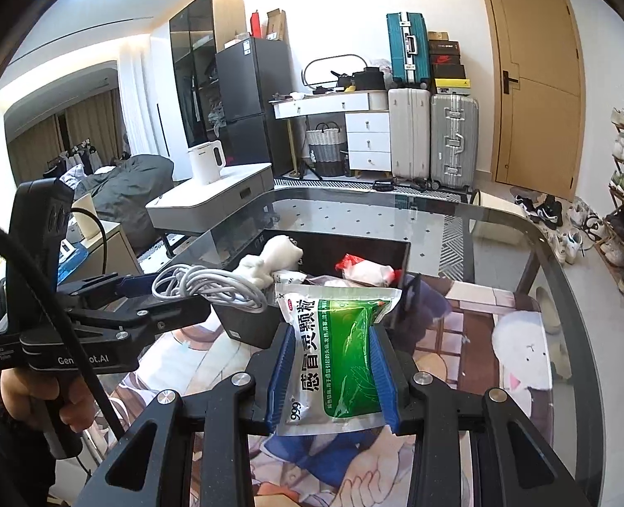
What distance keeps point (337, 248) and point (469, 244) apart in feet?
0.830

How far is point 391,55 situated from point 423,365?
195.6cm

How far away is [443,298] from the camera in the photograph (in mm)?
271

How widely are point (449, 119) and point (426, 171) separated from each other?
0.455m

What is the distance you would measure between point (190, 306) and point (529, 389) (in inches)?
11.68

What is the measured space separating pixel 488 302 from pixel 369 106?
182.6 cm

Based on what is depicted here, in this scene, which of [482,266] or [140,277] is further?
[482,266]

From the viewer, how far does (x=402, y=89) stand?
143.3 centimetres

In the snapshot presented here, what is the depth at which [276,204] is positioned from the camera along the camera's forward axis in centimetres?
61.2

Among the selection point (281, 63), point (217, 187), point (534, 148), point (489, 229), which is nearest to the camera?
point (489, 229)

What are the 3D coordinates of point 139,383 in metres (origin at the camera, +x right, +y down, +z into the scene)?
(-0.205, 0.144, 0.217)

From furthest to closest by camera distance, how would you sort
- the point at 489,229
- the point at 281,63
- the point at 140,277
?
the point at 281,63, the point at 489,229, the point at 140,277

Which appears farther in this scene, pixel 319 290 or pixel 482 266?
pixel 482 266

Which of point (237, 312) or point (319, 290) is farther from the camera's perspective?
point (237, 312)

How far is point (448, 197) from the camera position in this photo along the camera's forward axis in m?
1.573

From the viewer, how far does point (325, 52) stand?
182.4 centimetres

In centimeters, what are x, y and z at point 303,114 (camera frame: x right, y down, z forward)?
(-8.5, -115.7, 190.1)

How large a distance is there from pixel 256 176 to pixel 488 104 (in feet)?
6.426

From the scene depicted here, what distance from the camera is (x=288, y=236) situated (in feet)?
0.993

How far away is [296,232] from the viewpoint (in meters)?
0.298

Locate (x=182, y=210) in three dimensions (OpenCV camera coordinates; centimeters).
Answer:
(-60.4, -20.6, 106.5)

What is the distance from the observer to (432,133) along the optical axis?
1517 millimetres

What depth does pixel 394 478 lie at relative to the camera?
0.124m
